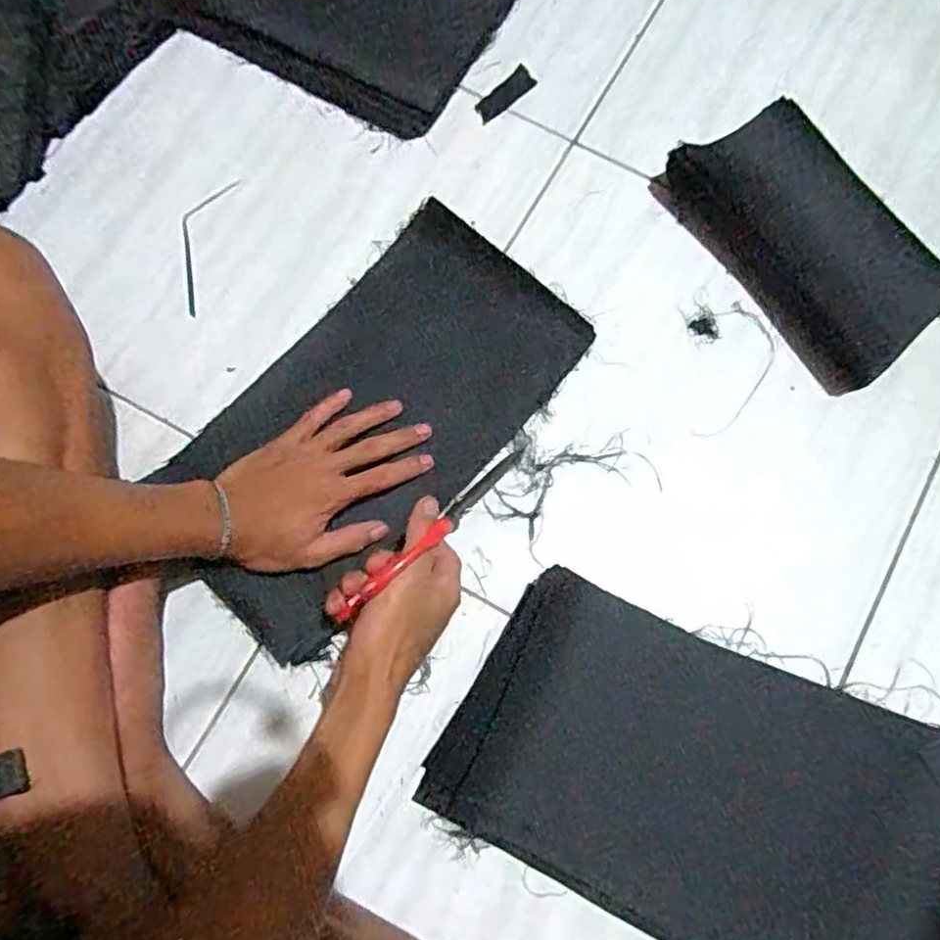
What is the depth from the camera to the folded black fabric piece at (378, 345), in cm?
52.2
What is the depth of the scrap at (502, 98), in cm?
61.4
